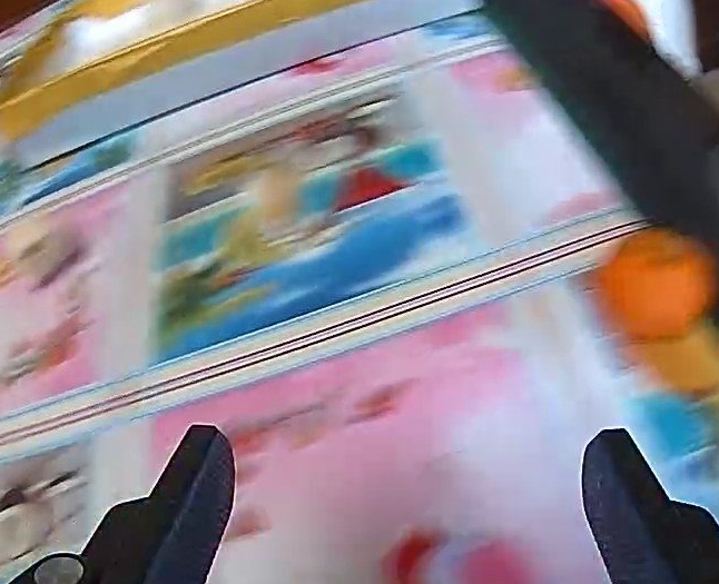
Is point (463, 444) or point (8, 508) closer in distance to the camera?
point (463, 444)

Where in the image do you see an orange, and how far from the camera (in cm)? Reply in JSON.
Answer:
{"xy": [656, 277], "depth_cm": 17.0}

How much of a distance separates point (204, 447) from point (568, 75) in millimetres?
242

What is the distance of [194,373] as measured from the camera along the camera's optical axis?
0.233 metres

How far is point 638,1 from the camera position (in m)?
1.051

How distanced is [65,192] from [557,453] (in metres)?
0.297

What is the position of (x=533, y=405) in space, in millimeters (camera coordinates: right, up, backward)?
(48, -32, -184)

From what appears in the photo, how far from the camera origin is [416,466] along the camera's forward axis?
0.184 m

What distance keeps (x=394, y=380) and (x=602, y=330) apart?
6.4cm

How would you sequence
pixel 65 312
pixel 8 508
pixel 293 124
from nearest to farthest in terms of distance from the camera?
pixel 8 508, pixel 65 312, pixel 293 124

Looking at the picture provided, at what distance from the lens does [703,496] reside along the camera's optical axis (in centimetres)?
14.9

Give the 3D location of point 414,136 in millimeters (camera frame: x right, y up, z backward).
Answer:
(23, 66, -286)

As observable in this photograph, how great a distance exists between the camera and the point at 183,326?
251 mm

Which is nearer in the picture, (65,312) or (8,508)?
(8,508)

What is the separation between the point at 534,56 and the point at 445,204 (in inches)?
4.20

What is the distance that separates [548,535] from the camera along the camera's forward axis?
0.157 metres

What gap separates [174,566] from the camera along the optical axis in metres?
0.083

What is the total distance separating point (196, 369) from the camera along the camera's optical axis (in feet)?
0.770
